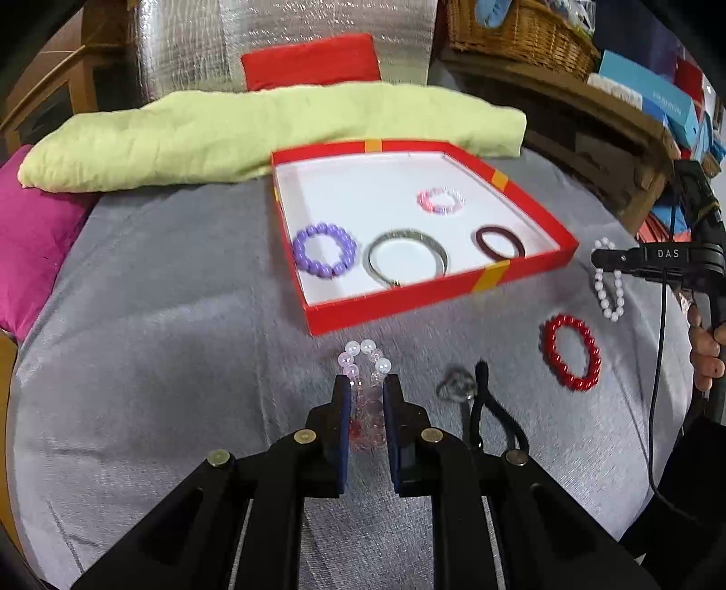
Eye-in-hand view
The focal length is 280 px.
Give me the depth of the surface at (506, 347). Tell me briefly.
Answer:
Estimated at 17 centimetres.
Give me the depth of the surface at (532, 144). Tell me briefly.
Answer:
Estimated at 70 centimetres.
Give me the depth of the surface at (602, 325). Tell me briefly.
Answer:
Estimated at 19 centimetres.
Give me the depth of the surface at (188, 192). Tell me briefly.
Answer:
Estimated at 29 centimetres.
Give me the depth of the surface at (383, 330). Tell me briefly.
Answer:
Estimated at 18 centimetres.
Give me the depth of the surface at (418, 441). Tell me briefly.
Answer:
Estimated at 7 centimetres.
